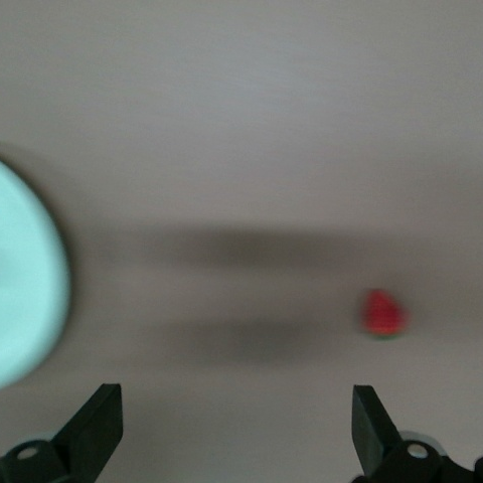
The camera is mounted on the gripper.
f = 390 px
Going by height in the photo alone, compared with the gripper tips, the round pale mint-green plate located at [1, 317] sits higher.
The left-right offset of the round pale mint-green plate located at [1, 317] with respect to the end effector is 19.2cm left.
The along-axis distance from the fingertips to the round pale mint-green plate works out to 13.5cm.
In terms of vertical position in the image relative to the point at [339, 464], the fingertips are further up.
